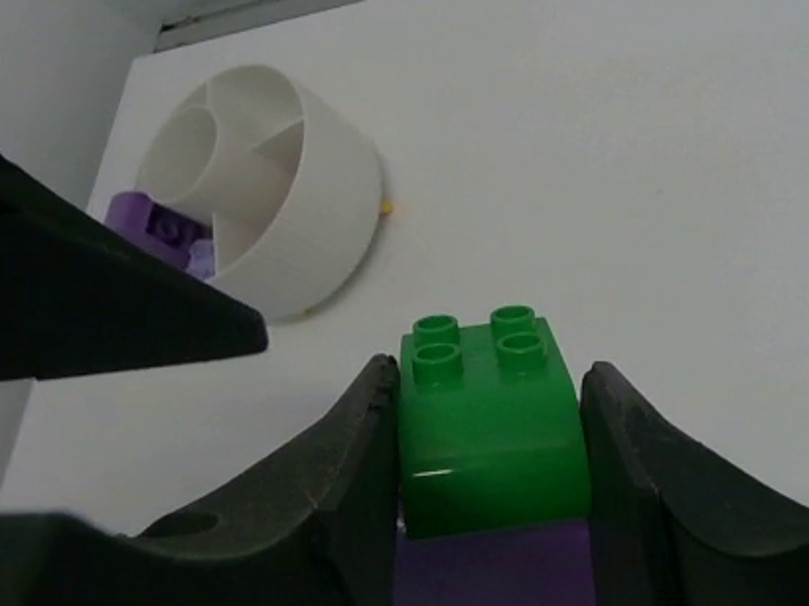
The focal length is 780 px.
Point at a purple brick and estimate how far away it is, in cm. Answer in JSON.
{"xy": [162, 226], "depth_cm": 45.9}
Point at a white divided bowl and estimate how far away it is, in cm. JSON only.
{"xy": [291, 152], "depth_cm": 46.2}
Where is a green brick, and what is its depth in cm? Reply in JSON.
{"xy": [486, 419], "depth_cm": 12.6}
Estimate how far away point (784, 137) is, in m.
0.399
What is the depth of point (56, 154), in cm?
74.4
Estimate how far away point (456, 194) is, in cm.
48.8
